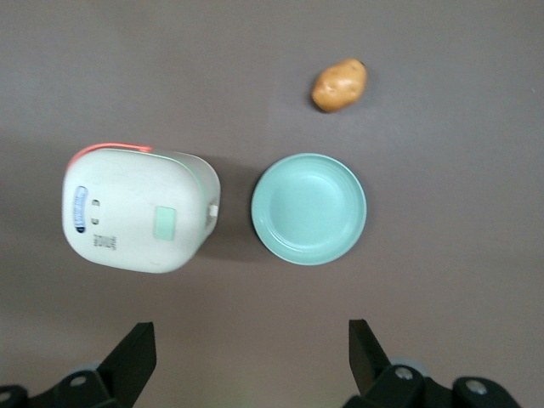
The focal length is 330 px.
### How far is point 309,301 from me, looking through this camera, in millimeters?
631

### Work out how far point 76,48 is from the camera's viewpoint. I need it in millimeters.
575

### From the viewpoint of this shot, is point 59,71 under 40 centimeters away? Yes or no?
No

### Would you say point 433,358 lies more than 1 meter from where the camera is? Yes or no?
No

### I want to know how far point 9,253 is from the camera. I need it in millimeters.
653

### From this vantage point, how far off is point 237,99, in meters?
0.573

